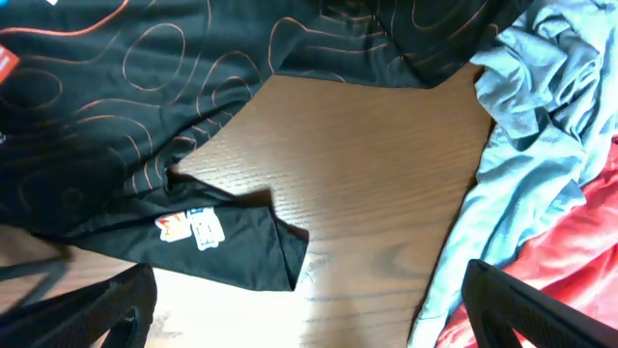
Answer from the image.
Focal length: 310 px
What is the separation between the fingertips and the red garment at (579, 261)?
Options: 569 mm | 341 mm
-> 341 mm
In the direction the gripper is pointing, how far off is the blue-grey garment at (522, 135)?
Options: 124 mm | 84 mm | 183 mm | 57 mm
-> 183 mm
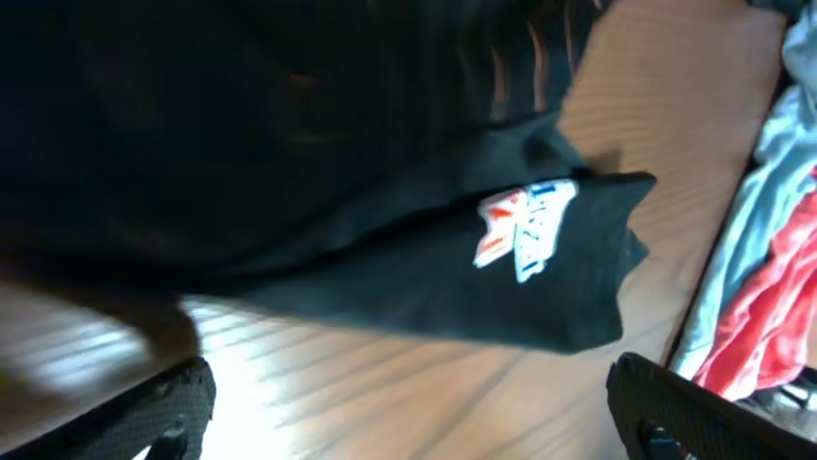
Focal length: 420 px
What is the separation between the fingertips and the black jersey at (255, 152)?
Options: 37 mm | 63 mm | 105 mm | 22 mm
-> 63 mm
